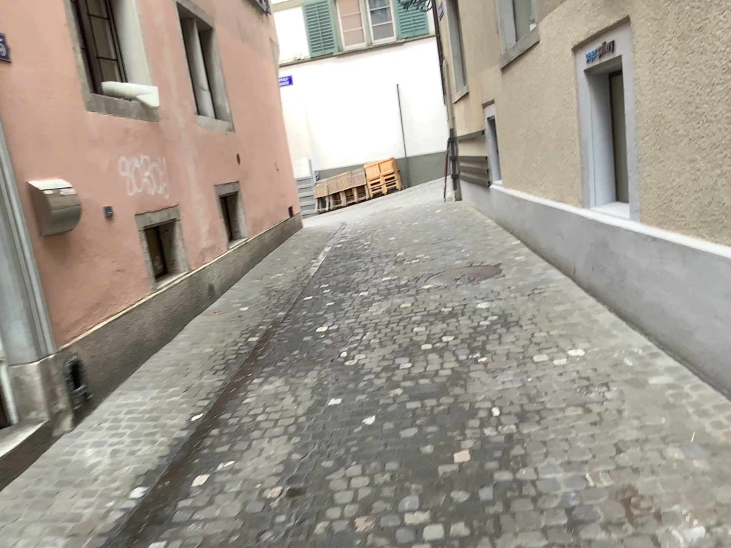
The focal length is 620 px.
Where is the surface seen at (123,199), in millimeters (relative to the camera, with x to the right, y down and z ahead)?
(-1927, -591, 4920)

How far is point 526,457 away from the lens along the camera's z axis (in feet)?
8.75

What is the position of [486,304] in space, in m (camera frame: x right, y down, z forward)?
(0.96, 0.24, 4.93)

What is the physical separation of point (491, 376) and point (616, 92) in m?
2.07

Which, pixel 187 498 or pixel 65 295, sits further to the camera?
pixel 65 295

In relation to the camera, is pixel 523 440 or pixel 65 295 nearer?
pixel 523 440

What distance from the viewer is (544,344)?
3.89 m

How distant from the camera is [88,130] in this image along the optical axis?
4.44 m

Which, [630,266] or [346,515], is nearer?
[346,515]

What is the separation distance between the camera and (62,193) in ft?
12.7

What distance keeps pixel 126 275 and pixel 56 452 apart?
5.34 feet

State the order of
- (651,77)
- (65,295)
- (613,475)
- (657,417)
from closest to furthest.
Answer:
(613,475) < (657,417) < (651,77) < (65,295)

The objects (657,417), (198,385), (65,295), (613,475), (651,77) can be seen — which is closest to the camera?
(613,475)

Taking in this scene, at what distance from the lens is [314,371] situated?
4.17 metres

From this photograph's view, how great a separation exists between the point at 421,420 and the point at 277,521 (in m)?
0.96

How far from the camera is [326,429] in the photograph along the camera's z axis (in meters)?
3.30

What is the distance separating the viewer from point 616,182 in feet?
13.9

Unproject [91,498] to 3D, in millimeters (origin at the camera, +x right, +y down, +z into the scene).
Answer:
(-1297, 1063, 2921)

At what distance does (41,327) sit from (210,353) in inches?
57.8

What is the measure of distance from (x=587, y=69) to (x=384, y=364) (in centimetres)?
258

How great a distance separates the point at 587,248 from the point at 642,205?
1.02 m

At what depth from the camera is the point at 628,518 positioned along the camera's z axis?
218 centimetres

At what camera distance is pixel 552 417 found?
9.73 feet
